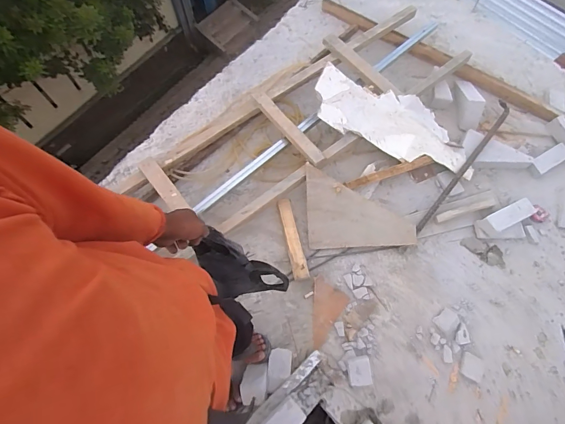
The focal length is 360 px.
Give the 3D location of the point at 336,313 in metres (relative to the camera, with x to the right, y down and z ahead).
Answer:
(0.196, 0.359, 1.271)

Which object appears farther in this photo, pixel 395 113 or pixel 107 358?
pixel 395 113

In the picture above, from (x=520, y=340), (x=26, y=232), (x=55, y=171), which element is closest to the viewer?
(x=26, y=232)

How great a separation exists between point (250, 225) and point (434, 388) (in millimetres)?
845

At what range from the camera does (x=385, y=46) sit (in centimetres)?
168.6

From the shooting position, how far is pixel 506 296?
4.191 ft

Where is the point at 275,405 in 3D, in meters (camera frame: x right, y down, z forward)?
(-0.017, 0.588, 1.111)

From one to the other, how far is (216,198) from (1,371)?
122.5 cm

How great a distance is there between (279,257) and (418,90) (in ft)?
3.04

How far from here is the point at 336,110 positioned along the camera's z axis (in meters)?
1.38

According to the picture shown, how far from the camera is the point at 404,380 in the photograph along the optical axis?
119.4cm

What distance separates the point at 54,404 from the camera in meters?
0.19

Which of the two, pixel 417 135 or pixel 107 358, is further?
pixel 417 135

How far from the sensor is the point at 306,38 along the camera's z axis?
1721mm

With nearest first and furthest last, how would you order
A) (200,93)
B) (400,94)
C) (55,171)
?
(55,171), (400,94), (200,93)

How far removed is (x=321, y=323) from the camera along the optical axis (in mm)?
1262

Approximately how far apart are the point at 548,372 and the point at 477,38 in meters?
1.52

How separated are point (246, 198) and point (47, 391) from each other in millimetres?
1272

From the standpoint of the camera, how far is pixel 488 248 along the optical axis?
134.0 cm

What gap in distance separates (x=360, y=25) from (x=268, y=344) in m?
1.46

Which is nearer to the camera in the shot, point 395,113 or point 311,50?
point 395,113

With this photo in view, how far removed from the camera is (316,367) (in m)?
1.18

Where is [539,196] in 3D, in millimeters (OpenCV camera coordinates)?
(1063, -63, 1406)
